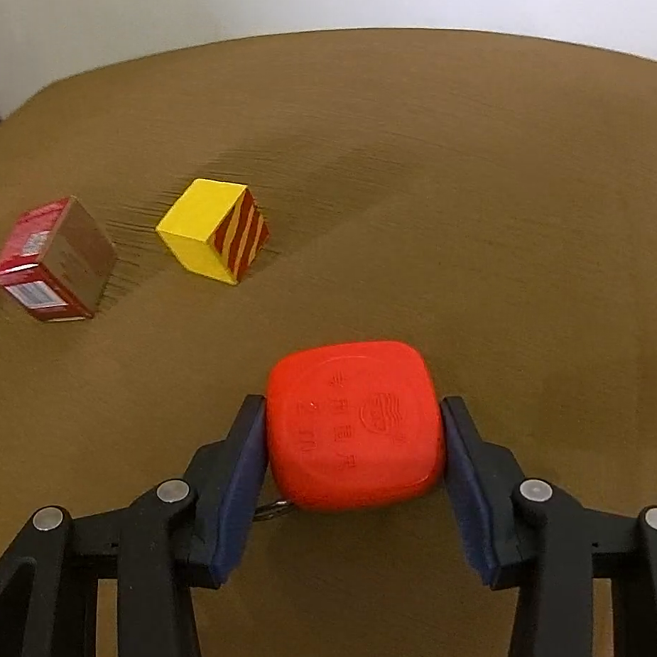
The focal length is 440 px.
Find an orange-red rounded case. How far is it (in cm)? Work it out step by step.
Position in the image: (353, 435)
Edge pixels: (265, 434), (441, 416)
Apparent size = √((441 - 265)² + (434 - 416)²) = 177 px
Actual size ≈ 4.1 cm
Distance from the camera = focal length × actual size / apparent size = 440 × 4.1 / 177 = 10.2 cm
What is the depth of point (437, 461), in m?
0.09
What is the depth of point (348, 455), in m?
0.09
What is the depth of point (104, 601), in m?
0.10
